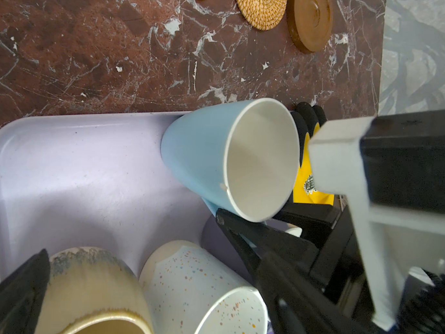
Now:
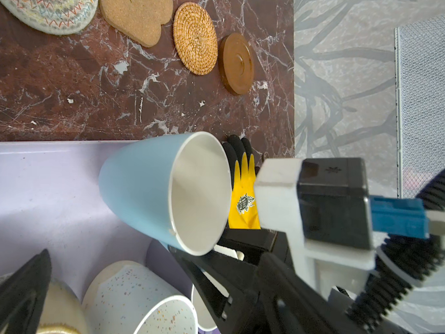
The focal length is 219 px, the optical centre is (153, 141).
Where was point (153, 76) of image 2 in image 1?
[209, 35]
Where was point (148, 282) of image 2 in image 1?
[210, 267]
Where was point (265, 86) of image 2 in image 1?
[345, 40]
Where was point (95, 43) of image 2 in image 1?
[143, 0]
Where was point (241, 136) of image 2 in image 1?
[312, 103]
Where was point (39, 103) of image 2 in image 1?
[87, 73]
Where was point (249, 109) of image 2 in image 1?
[323, 70]
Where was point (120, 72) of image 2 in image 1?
[172, 32]
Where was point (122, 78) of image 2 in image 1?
[174, 39]
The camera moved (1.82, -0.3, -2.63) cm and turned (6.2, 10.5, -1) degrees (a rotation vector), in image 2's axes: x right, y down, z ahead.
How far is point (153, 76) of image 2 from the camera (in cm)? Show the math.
In image 1: (209, 35)
Lens distortion: small, but non-square pixels can throw off triangulation
Depth: about 30.6 cm
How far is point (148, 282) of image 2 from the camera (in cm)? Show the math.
In image 1: (210, 267)
Lens distortion: small, but non-square pixels can throw off triangulation
Depth: about 20.7 cm
